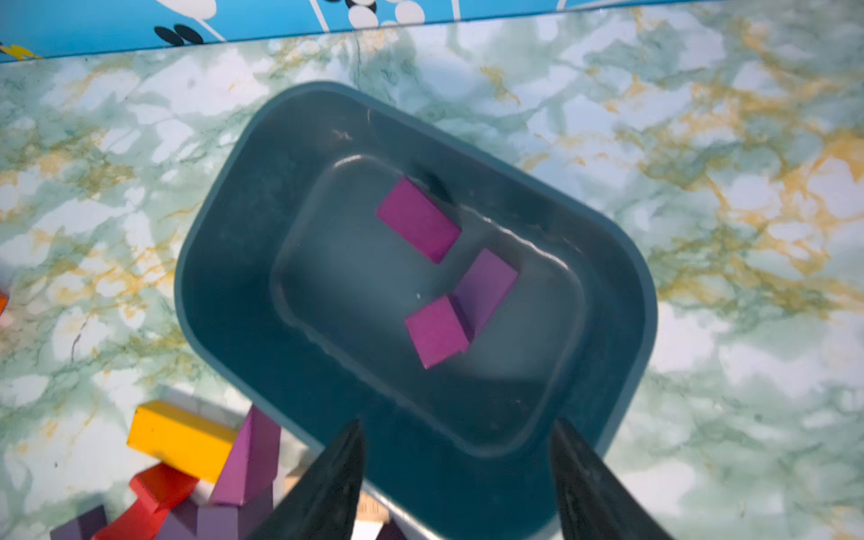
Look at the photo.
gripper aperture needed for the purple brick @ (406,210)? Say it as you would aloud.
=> twenty-nine millimetres
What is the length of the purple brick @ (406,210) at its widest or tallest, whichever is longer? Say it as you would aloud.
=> fifty-four millimetres
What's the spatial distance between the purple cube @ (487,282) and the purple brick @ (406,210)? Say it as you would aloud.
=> sixty-eight millimetres
